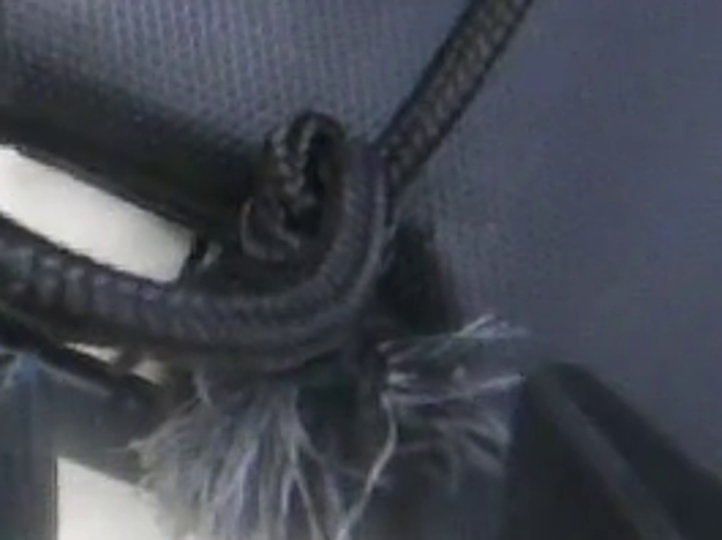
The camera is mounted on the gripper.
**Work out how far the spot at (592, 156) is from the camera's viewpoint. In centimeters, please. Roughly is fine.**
Around 18 centimeters.

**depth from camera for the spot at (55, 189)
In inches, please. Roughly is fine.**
Around 8 inches.

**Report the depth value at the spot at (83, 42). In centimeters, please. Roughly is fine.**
Around 17 centimeters.

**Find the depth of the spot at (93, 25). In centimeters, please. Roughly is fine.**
Around 17 centimeters.

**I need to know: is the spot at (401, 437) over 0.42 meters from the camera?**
No.

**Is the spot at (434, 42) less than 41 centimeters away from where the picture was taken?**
Yes.

